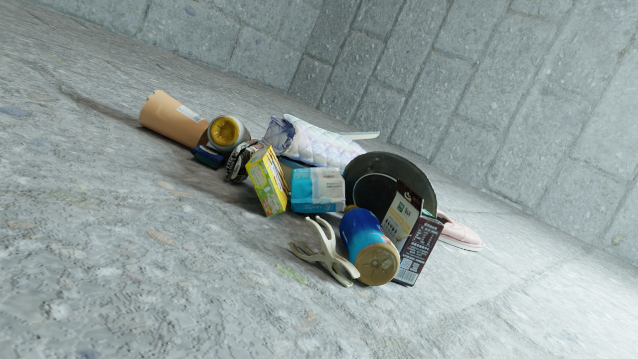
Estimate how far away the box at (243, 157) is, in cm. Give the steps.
Opposite edges: (255, 139), (231, 182)
True size ≈ 9.0 cm
Size in pixels = √((255 - 231)² + (182 - 139)²) = 49 px
Focal length ≈ 460 px
Distance = focal length · true size / size in pixels = 460 · 9.0 / 49 = 84.5 cm
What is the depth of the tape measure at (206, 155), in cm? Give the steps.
Opposite edges: (193, 148), (222, 163)
True size ≈ 6.0 cm
Size in pixels = √((222 - 193)² + (163 - 148)²) = 33 px
Distance = focal length · true size / size in pixels = 460 · 6.0 / 33 = 83.6 cm
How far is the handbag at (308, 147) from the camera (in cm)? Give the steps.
Opposite edges: (272, 116), (364, 153)
True size ≈ 19.8 cm
Size in pixels = √((364 - 272)² + (153 - 116)²) = 99 px
Distance = focal length · true size / size in pixels = 460 · 19.8 / 99 = 92.0 cm
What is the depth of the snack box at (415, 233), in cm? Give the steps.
Opposite edges: (422, 200), (393, 280)
True size ≈ 12.8 cm
Size in pixels = √((422 - 393)² + (280 - 200)²) = 85 px
Distance = focal length · true size / size in pixels = 460 · 12.8 / 85 = 69.3 cm
